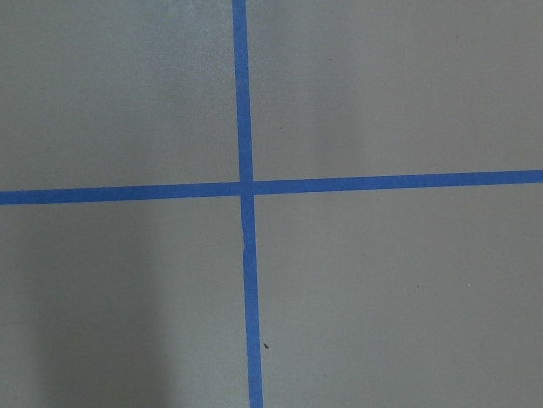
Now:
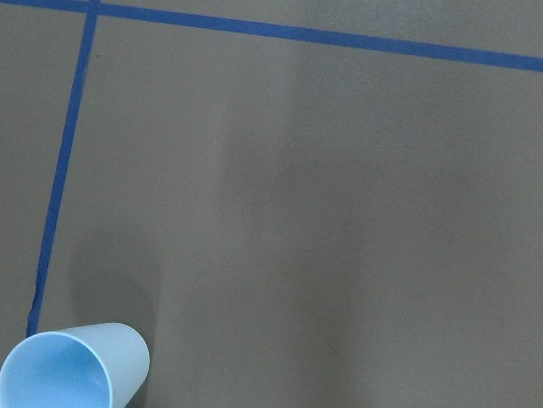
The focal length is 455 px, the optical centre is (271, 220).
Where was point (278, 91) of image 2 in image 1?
out of view
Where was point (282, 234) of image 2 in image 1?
out of view
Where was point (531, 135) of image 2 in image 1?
[176, 260]
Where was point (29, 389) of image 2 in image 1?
out of view
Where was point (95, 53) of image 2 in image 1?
out of view
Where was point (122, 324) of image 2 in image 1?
out of view
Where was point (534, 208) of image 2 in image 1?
[196, 329]
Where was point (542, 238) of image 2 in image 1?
[209, 354]
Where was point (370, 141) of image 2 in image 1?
[20, 302]
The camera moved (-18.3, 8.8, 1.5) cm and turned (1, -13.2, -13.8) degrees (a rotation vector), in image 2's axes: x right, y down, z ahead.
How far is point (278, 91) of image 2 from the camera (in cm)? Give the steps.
Match in image 1: out of view, so can't triangulate
Depth by eye: about 34.9 cm
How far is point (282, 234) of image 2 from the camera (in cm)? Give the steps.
Match in image 1: out of view, so can't triangulate
Depth by eye: about 34.7 cm
